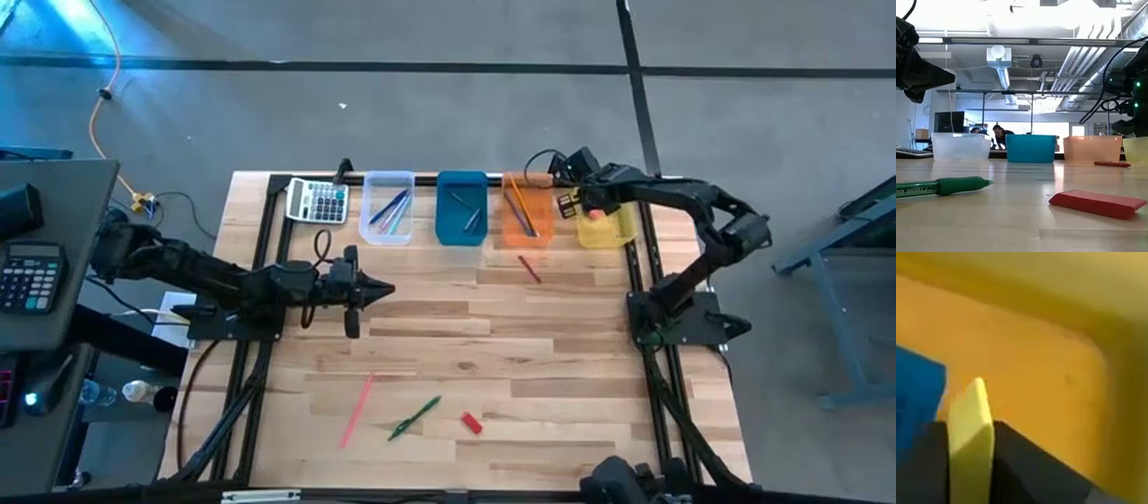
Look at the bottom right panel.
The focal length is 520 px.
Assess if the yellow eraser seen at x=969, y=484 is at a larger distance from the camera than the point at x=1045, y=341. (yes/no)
No.

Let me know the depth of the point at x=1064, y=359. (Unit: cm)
Close to 18.2 cm.

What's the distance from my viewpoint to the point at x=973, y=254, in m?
The point at x=973, y=254 sits about 0.141 m away.

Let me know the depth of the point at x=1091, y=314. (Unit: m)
Maybe 0.176 m.

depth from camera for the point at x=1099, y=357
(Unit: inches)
It's roughly 7.5 in from the lens.

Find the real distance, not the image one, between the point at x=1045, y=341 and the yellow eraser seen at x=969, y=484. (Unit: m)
Close to 0.090 m.

